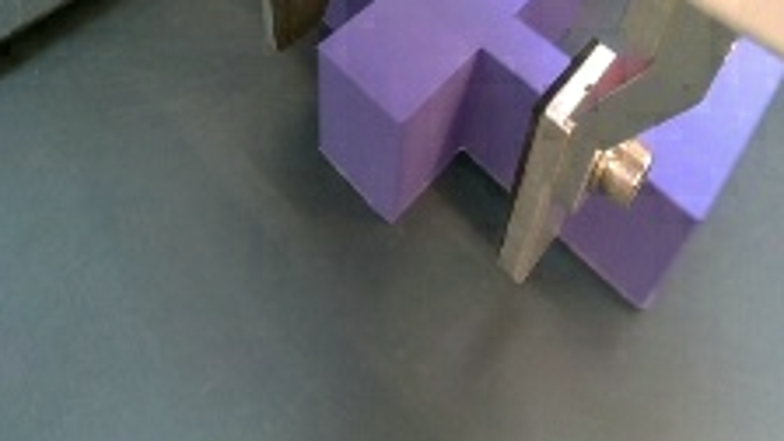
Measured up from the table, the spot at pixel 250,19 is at 0.0 centimeters.
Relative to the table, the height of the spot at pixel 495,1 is 3.0 centimeters.
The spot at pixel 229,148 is 0.0 centimeters above the table.
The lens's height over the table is 12.5 centimeters.
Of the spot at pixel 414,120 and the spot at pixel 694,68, the spot at pixel 694,68 is higher.
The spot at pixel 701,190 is 3.0 centimeters above the table.
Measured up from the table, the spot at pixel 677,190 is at 3.0 centimeters.
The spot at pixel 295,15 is 2.2 centimeters above the table.
